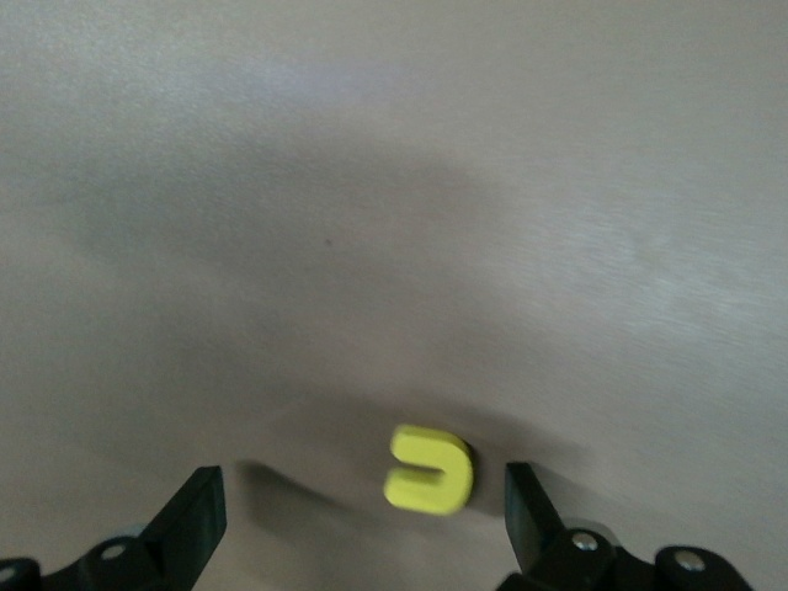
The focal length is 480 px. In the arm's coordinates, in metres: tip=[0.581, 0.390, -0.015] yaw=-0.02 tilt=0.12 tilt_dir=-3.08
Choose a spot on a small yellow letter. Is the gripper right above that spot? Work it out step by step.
Small yellow letter: at (434, 468)
Where the gripper would land: (365, 470)
Offset right in the image ≈ 0.024 m
Offset up in the image ≈ 0.009 m
Image right, in the arm's axes = (cos(yaw), sin(yaw)) = (cos(-0.02), sin(-0.02)) = (1.000, -0.020)
Image up, in the arm's axes = (-sin(yaw), cos(yaw)) = (0.020, 1.000)
Move = offset right × image right + offset up × image up = 0.024 × (1.000, -0.020) + 0.009 × (0.020, 1.000) = (0.024, 0.009) m
New position = tip + move = (0.581, 0.390) + (0.024, 0.009) = (0.605, 0.399) m
Length of the move = √(0.024² + 0.009²) = 0.026 m
Lined up (within 0.02 m)? 0.026 ≥ 0.02, so no
